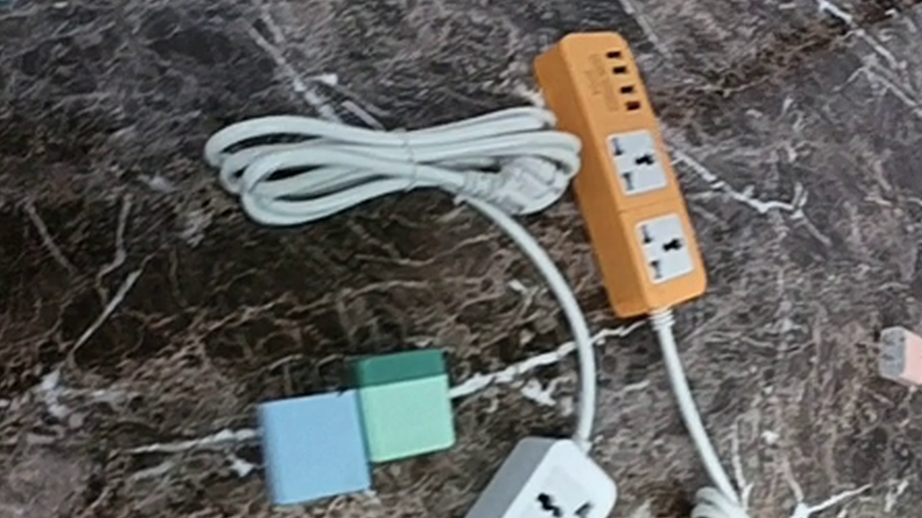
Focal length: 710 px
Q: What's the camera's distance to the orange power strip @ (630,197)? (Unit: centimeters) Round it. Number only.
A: 36
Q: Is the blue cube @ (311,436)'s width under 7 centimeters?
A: Yes
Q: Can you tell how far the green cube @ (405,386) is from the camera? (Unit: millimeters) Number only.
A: 303
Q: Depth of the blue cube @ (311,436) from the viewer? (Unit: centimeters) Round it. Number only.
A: 28
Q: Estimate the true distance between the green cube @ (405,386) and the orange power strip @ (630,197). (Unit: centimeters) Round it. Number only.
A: 16
